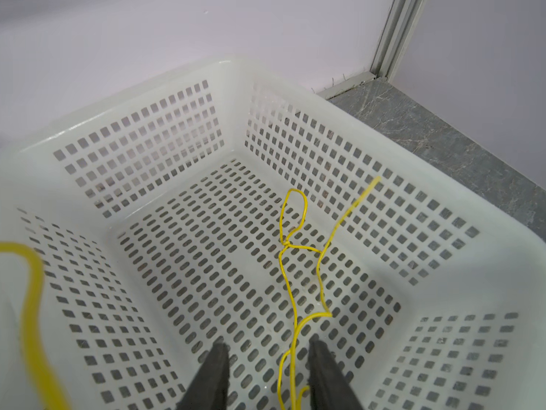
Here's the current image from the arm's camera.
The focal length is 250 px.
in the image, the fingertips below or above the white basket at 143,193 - below
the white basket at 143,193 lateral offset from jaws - 13.8cm left
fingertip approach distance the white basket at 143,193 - 21.1cm
